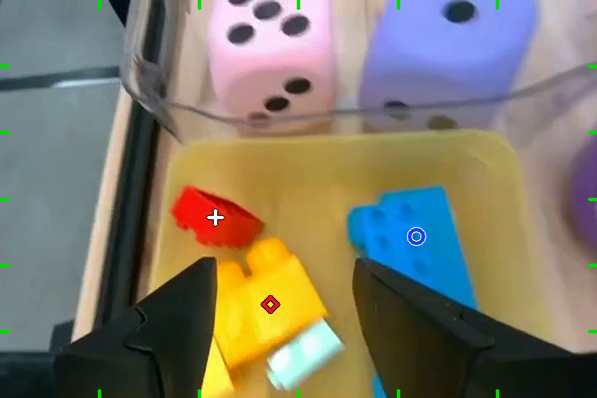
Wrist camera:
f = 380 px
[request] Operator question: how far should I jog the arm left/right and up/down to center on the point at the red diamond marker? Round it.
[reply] 0 cm to the left, 7 cm down
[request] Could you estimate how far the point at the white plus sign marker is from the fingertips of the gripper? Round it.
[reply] 10 cm
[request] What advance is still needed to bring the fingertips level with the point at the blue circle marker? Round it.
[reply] 9 cm
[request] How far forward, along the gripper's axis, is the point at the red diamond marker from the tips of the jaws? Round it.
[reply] 9 cm
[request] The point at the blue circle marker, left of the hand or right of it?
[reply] right
